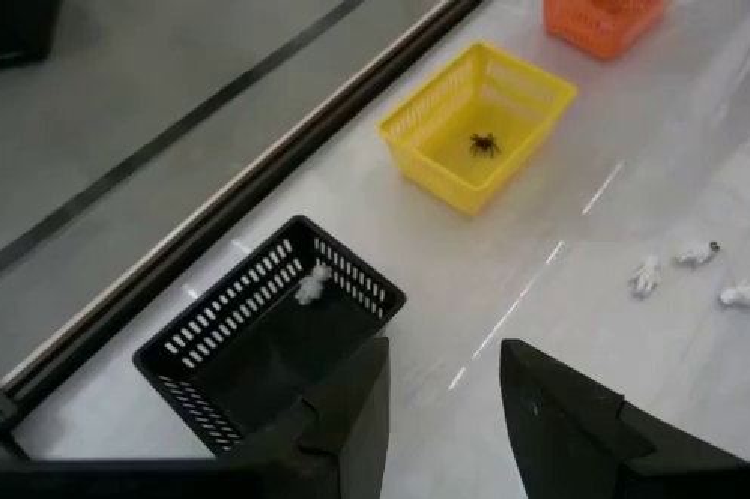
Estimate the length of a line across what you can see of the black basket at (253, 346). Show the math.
Real span ≈ 15.5 cm
Edge pixels: (177, 411), (357, 256)
Span in the image = √((357 - 177)² + (411 - 256)²) = 238 px
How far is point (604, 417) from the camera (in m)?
0.069
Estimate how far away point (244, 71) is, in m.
1.912
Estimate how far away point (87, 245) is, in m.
1.516
